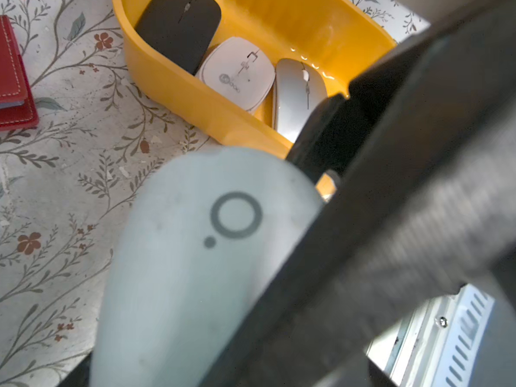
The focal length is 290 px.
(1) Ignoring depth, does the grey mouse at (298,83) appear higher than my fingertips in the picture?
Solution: Yes.
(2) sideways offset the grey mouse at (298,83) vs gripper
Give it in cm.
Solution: 7.1 cm to the right, more or less.
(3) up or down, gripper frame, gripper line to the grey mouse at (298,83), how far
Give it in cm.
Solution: Just 5.3 cm up.
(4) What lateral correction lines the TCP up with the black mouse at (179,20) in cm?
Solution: 3.4 cm to the left, approximately.
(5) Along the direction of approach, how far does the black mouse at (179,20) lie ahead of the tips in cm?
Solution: Something like 21.7 cm.
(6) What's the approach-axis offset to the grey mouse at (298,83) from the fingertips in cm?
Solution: 22.0 cm along the approach axis.
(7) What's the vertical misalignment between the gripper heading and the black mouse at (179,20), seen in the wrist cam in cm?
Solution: You need 10.0 cm up.
